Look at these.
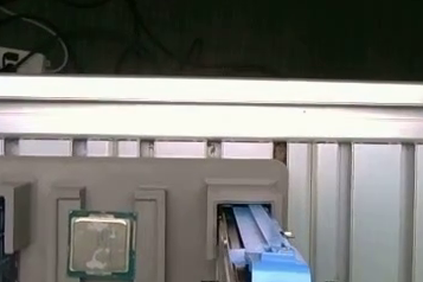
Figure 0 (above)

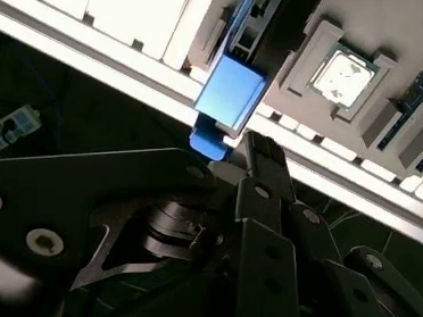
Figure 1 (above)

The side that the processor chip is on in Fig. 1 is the right.
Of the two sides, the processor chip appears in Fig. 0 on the left.
